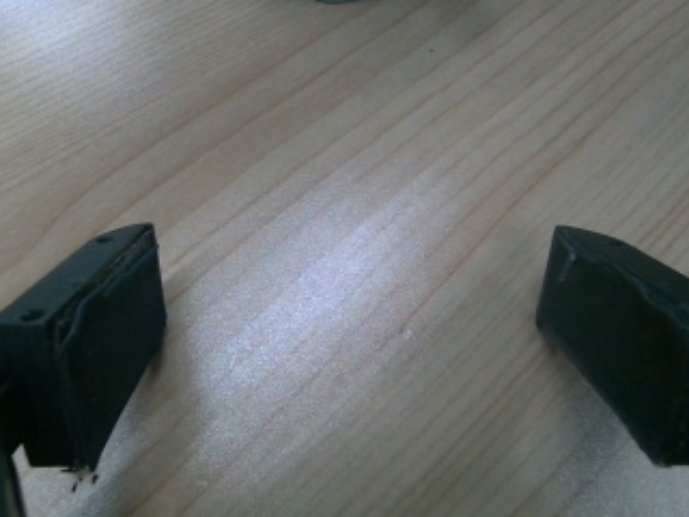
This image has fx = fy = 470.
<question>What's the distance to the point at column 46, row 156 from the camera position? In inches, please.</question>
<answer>4.5</answer>
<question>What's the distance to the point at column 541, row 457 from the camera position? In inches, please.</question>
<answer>3.7</answer>
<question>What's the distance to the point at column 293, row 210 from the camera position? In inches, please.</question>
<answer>4.4</answer>
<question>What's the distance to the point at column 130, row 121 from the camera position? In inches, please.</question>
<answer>4.8</answer>
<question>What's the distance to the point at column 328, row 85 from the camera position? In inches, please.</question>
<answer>5.1</answer>
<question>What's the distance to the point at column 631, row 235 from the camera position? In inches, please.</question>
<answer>4.5</answer>
